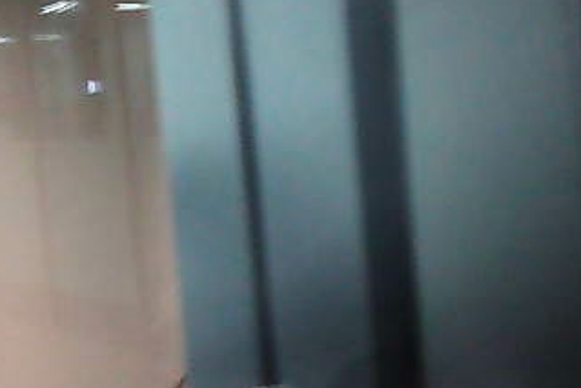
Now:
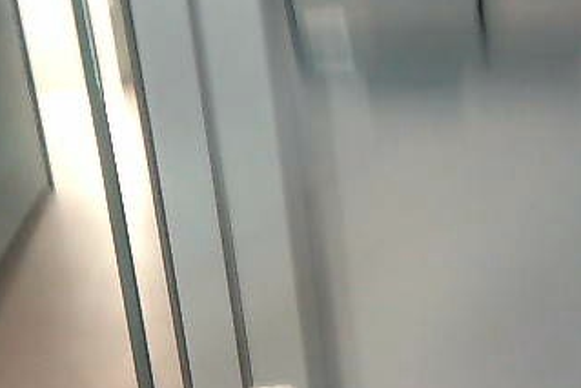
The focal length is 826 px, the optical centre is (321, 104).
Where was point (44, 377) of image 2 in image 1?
out of view
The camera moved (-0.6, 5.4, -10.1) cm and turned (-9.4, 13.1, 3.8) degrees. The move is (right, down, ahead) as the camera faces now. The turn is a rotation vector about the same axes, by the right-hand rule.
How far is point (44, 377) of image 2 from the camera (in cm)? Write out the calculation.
Same point in image 1: out of view, so can't triangulate
Depth by eye ≈ 249.5 cm
